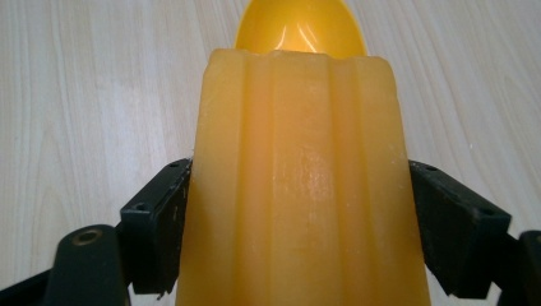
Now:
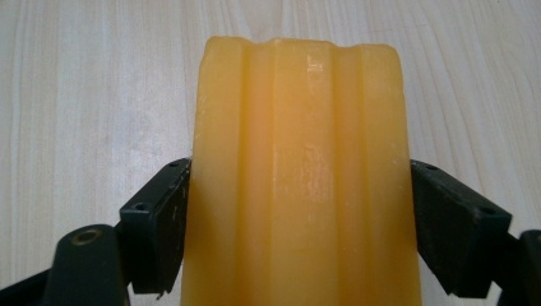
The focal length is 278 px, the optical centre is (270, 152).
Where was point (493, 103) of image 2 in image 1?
[450, 20]
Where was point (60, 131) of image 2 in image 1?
[99, 69]
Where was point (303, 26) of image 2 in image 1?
out of view
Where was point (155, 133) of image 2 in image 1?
[179, 64]
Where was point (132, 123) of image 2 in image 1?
[158, 57]
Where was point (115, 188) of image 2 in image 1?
[151, 108]
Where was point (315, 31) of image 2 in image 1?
out of view
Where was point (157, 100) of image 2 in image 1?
[177, 38]
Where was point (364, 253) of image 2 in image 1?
moved
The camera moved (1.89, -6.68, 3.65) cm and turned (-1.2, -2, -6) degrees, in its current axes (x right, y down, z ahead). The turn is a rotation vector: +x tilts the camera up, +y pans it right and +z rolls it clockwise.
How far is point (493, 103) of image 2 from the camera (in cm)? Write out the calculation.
In image 1: (450, 20)
Lens distortion: small
With the camera's turn undone = (450, 20) rotated by (1.2, 2, 6) degrees = (480, 30)
Disparity in y = 30 − 103 = -73 px
Pixels from centre = 30 − 152 = -122 px
Depth = (focal length × move down − pixels from centre × move ahead) ÷ disparity = (278 × (-6.68) − (-122) × 3.65) ÷ (-73) = (-1857.04 − (-445.3)) ÷ (-73) = -1411.74 ÷ (-73) = 19.3 cm
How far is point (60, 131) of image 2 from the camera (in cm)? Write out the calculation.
In image 1: (99, 69)
Lens distortion: small
With the camera's turn undone = (99, 69) rotated by (1.2, 2, 6) degrees = (121, 48)
Disparity in y = 48 − 131 = -83 px
Pixels from centre = 48 − 152 = -104 px
Depth = (focal length × move down − pixels from centre × move ahead) ÷ disparity = (278 × (-6.68) − (-104) × 3.65) ÷ (-83) = (-1857.04 − (-379.6)) ÷ (-83) = -1477.44 ÷ (-83) = 17.8 cm
